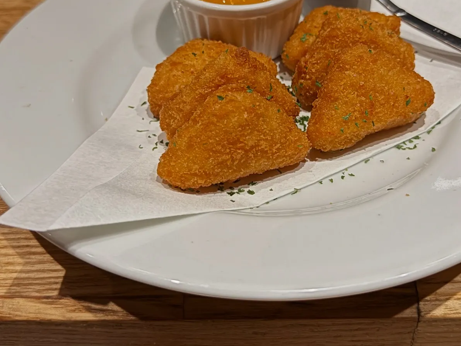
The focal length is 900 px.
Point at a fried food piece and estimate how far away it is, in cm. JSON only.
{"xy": [231, 141], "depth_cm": 33.9}
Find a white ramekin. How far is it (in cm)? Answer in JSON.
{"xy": [240, 17], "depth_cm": 39.7}
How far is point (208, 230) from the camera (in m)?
0.32
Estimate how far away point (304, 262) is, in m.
0.31
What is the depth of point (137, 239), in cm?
31.0
